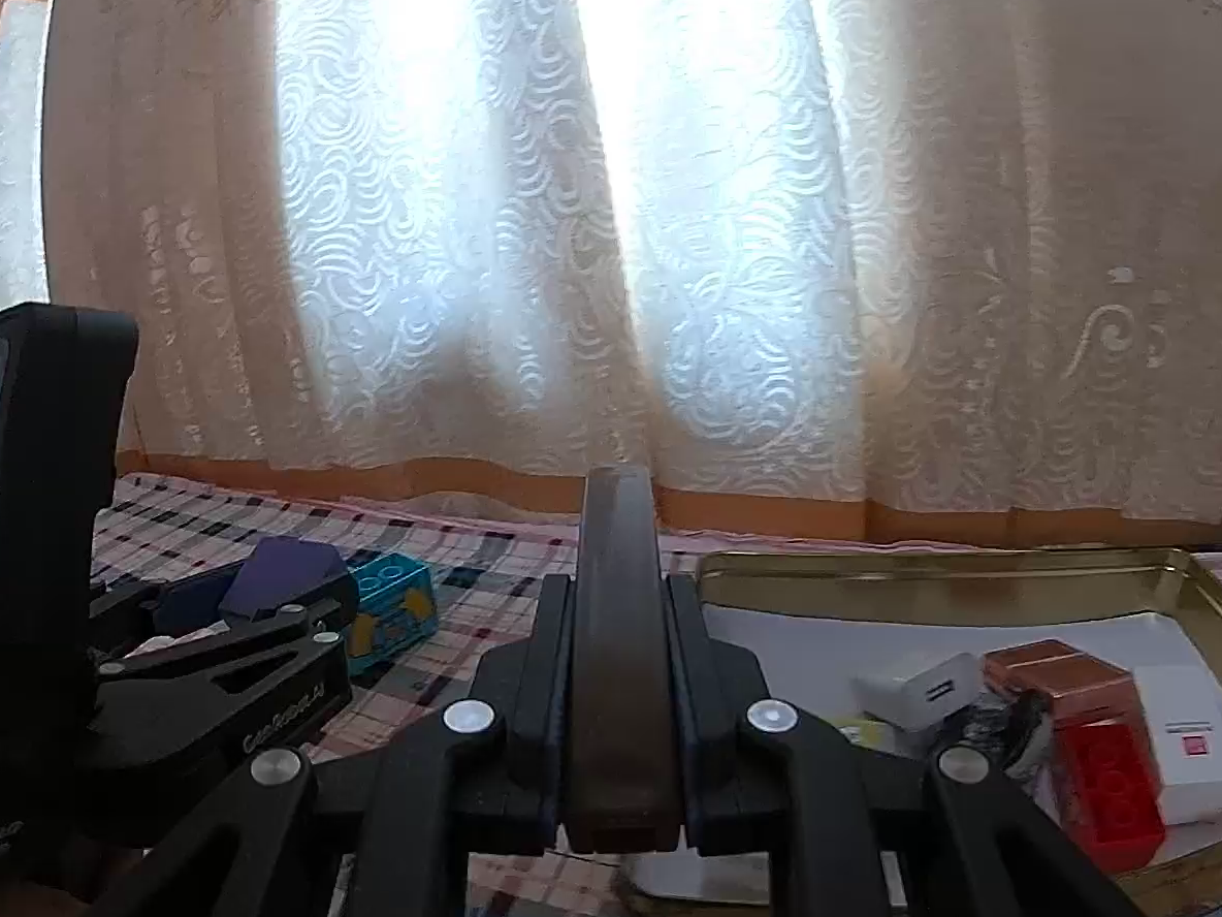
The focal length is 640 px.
grip width for the brown comb @ x=617, y=647 (mm): 15
camera-to-brown comb @ x=617, y=647 distance (mm): 93
